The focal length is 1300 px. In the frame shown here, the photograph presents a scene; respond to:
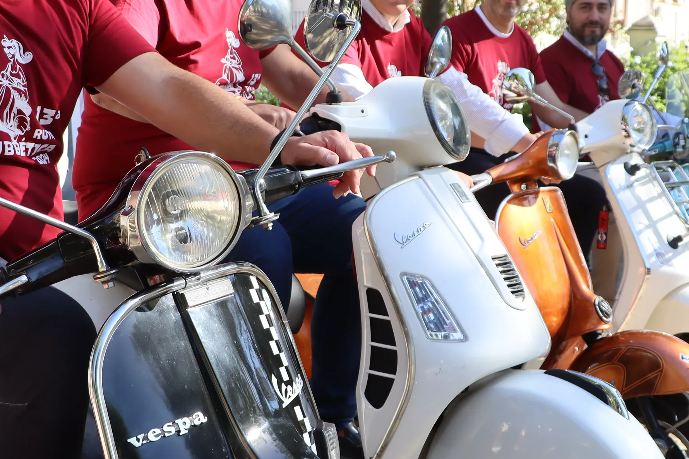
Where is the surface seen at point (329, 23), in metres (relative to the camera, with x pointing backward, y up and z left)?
(-2.56, 0.41, 0.03)

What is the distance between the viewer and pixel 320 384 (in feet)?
12.0

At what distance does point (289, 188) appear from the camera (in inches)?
92.9

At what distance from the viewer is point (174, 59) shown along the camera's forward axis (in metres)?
3.67

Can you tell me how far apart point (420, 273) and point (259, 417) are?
43.5 inches

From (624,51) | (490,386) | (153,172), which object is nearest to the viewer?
(153,172)

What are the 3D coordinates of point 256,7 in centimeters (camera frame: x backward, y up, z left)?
(-255, 44, 17)

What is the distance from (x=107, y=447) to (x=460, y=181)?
5.50ft

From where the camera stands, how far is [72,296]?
7.78ft

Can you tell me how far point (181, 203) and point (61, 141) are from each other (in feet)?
2.58

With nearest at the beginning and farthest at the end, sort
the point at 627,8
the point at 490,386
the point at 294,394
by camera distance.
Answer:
the point at 294,394
the point at 490,386
the point at 627,8

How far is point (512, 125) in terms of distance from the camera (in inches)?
164

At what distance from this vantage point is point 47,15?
2.70m

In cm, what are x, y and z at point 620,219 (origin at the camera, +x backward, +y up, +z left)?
(-482, 4, -102)

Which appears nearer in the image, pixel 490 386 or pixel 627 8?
pixel 490 386

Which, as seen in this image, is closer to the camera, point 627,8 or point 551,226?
point 551,226

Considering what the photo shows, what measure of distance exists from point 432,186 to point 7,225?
1.28m

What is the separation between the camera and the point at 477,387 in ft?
10.6

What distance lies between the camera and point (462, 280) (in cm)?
336

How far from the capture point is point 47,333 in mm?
2231

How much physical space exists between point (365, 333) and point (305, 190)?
55 cm

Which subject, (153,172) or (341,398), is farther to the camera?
(341,398)

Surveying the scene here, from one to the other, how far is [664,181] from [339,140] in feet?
9.62
